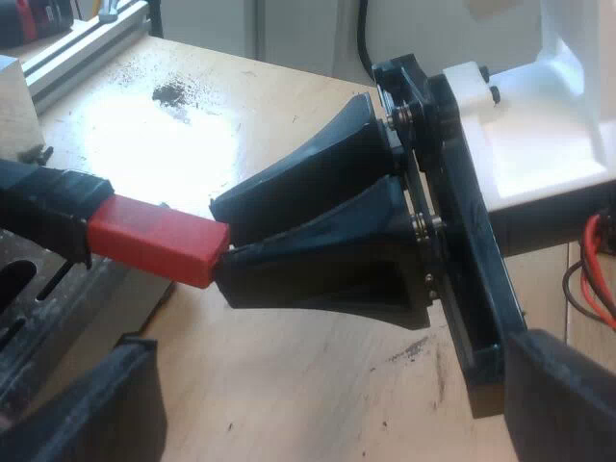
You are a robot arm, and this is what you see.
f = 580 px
(1) Could you estimate how far the aluminium rail seen at (87,38) is from the camera (inches)?
Solution: 22.7 inches
(2) Could you estimate how far the wooden table seen at (318,404) is from the camera (inches)?
Solution: 13.1 inches
(3) Could you estimate how far the spot at pixel (312,49) is from the camera (inches)?
Solution: 51.2 inches
(4) Could you estimate how far the spot at pixel (270,119) is from the camera (inches)?
Solution: 21.5 inches
(5) Could you estimate how far the spot at pixel (99,180) is from the camera (inches)?
Solution: 8.6 inches
(6) Could you estimate how far the spot at pixel (87,24) is from the camera (inches)?
Solution: 23.5 inches
